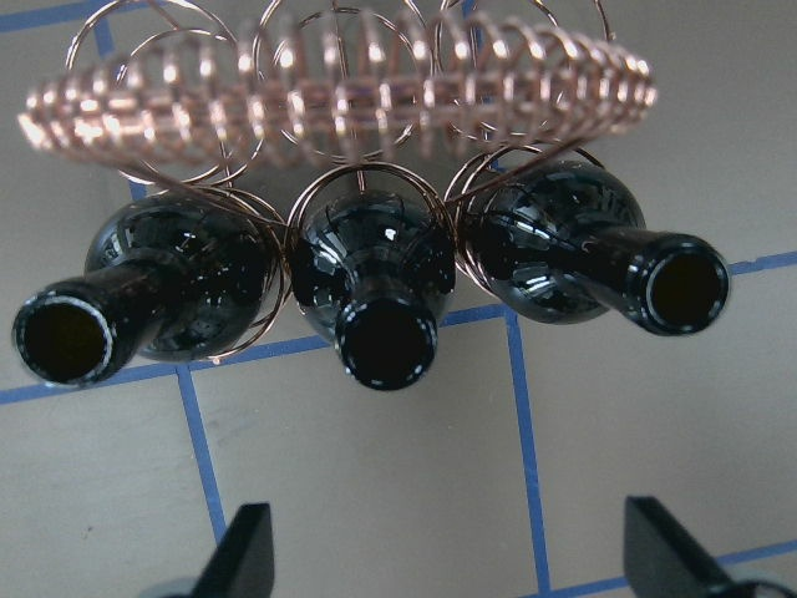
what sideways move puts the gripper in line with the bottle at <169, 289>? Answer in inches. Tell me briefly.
Maybe 3.5 inches left.

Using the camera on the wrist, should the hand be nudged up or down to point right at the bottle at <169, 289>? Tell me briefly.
Up in the wrist-cam view.

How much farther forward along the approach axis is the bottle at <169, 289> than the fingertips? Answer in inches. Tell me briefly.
1.4 inches from the fingertips.

